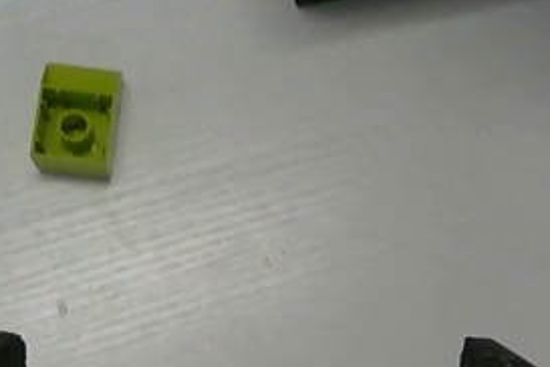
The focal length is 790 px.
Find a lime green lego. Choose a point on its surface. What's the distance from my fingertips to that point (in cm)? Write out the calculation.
Where the fingertips would meet: at (238, 351), depth ≈ 14.9 cm
Lime green lego: at (77, 113), depth ≈ 33.0 cm
Forward = object depth - fingertip depth = 33.0 - 14.9 = 18.1 cm
Right of the fingertips ≈ -7.4 cm
Down from the fingertips ≈ -7.9 cm
Straight-line distance = √(forward² + right² + down²) = √(18.1² + (-7.4)² + (-7.9)²) = 21.1 cm
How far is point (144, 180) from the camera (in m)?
0.350
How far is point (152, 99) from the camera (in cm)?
35.6
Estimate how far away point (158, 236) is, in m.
0.346
